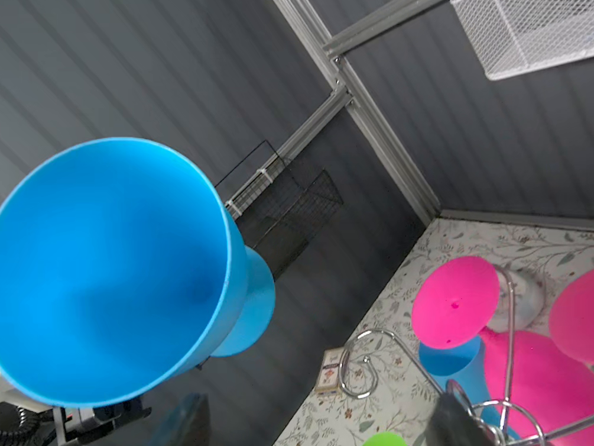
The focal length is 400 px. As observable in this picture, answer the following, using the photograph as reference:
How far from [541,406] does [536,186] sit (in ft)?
1.821

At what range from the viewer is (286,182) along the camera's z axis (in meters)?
0.842

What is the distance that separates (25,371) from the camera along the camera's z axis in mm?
142

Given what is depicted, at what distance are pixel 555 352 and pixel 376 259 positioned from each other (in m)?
0.673

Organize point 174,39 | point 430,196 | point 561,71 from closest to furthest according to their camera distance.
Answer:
point 561,71
point 174,39
point 430,196

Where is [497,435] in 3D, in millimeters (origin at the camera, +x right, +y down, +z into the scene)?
(111, 108, 221)

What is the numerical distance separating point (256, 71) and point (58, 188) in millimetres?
709

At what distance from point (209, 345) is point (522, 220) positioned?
2.615 feet

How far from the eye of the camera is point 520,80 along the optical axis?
0.594 metres

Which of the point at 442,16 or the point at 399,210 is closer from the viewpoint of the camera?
the point at 442,16

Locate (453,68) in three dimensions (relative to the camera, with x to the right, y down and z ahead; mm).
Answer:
(277, -257, 670)

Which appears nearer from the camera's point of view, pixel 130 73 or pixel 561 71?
pixel 561 71

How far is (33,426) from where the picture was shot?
0.898 ft

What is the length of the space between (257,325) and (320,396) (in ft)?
1.997

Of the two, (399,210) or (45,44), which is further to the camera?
(399,210)

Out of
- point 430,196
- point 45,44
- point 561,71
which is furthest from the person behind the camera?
point 430,196

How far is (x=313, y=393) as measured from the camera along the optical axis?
2.782 ft

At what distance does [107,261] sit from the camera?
0.190 m

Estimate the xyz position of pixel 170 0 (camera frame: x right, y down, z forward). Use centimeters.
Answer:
(-23.5, -39.1, 73.0)

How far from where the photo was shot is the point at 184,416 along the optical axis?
3.42 inches

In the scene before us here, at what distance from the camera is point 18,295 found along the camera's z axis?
16.0 centimetres

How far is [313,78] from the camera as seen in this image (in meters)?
0.869

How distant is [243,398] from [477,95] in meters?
0.720
